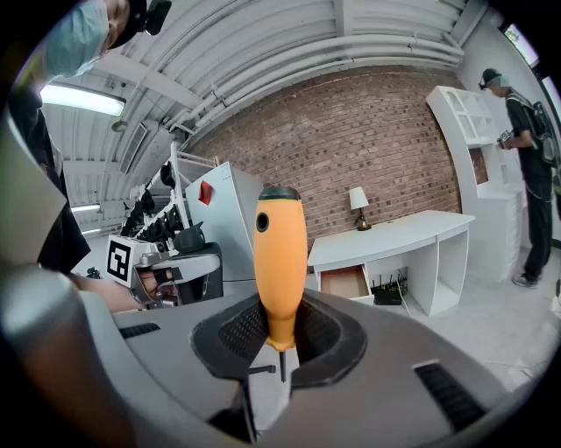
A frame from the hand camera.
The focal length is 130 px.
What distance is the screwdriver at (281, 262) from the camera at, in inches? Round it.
approximately 3 inches

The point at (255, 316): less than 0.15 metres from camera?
yes

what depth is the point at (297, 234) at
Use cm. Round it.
approximately 7 centimetres

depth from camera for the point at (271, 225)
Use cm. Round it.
approximately 7 centimetres

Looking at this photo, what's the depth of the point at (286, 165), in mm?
approximately 1354 millimetres

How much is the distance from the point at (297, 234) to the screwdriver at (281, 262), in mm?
approximately 17 millimetres

